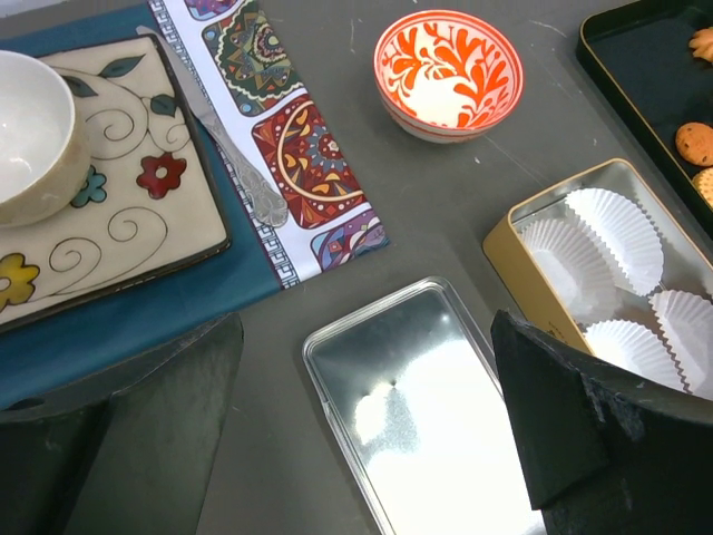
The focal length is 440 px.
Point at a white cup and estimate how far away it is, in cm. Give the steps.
Location: (28, 134)
Edge pixels: (45, 65), (45, 219)
Apparent size = 219 - 65 = 154 px
Real size ≈ 9.9 cm
Distance from the camera = focal length · real size / apparent size = 440 · 9.9 / 154 = 28.3 cm
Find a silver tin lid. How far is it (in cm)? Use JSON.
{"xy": [435, 414], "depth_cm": 29.6}
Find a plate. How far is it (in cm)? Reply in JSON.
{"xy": [135, 213], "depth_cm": 31.5}
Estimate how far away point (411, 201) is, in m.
0.351
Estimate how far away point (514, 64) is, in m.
0.333
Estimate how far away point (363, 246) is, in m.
0.325
